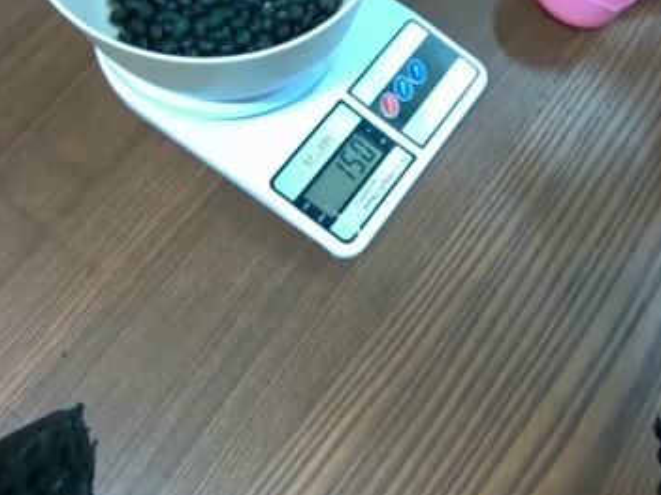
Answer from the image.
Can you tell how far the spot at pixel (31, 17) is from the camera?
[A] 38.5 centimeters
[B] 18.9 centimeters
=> [A]
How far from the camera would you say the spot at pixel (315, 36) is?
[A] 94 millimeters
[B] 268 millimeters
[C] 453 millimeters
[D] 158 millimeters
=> [B]
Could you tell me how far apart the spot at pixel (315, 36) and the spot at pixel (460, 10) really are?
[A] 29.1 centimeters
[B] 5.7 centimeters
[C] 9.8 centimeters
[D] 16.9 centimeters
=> [D]
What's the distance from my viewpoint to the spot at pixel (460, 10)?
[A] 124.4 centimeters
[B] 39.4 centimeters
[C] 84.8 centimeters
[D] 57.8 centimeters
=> [B]
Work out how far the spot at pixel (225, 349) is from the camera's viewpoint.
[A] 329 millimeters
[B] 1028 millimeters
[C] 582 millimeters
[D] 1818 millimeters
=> [A]
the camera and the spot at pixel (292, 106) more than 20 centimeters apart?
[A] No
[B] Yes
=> [B]
